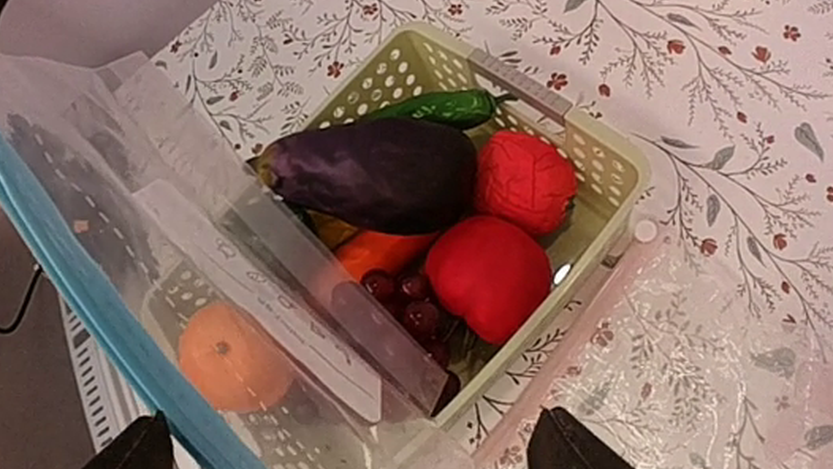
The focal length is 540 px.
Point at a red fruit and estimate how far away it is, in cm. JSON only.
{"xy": [486, 268], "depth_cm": 28.3}
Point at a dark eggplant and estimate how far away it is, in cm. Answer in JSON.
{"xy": [388, 176], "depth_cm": 31.1}
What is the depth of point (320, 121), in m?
0.377
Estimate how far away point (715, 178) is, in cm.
31.4
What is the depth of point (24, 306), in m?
0.538
